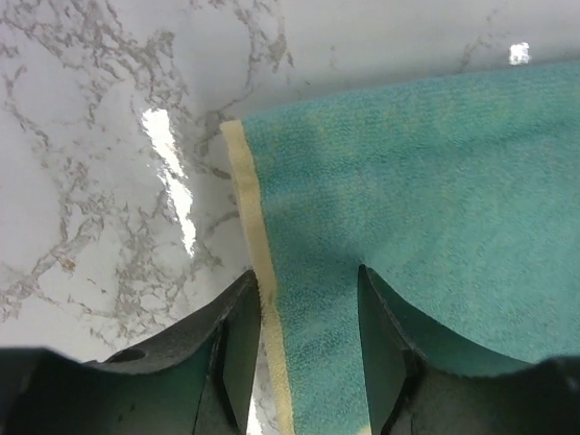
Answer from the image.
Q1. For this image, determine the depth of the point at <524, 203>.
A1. 15.0 cm

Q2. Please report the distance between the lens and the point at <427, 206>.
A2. 14.7 cm

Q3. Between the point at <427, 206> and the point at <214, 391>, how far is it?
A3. 10.1 cm

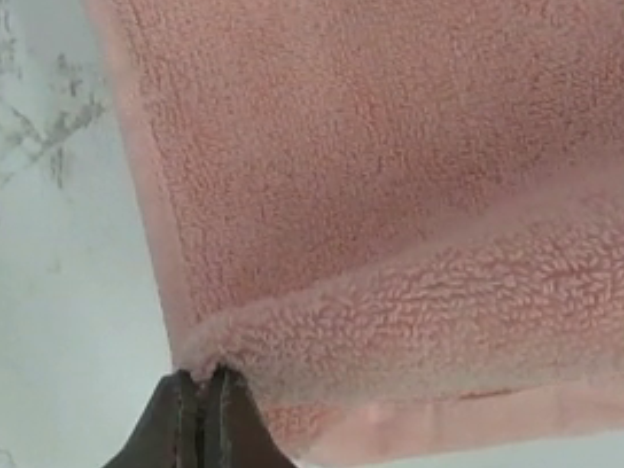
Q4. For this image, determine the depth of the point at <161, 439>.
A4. 10.8 cm

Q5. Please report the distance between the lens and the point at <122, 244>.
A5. 22.8 cm

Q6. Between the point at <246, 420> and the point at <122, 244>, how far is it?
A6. 11.9 cm

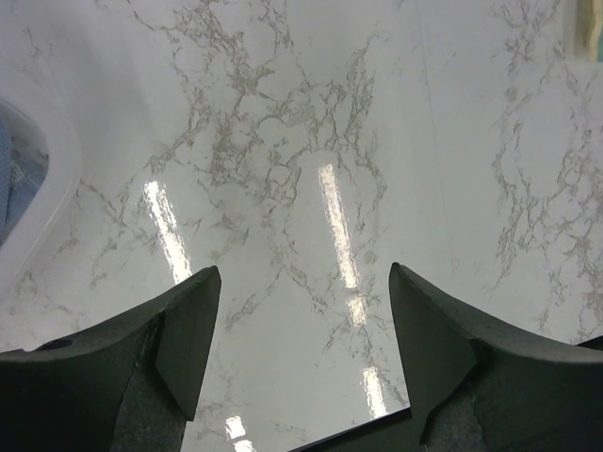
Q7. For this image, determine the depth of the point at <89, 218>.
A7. 27.4 cm

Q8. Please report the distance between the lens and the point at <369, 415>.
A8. 36.5 cm

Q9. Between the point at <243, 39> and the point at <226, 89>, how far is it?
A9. 3.9 cm

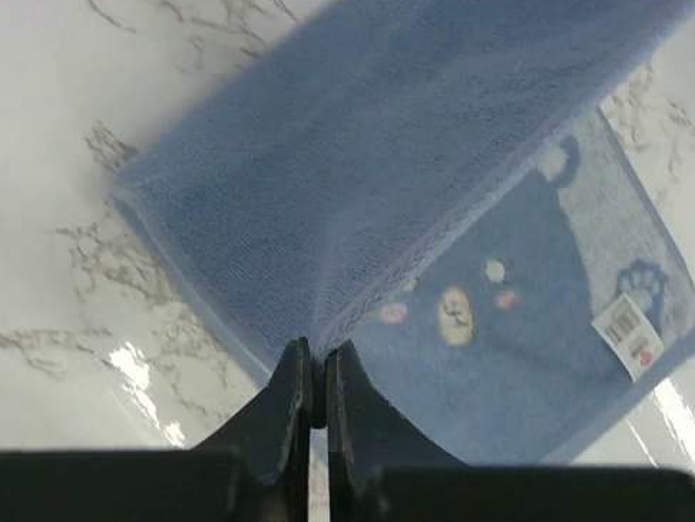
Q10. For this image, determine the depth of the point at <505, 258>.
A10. 32.1 cm

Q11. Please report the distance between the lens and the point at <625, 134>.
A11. 34.0 cm

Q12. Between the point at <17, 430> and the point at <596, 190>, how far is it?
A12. 33.5 cm

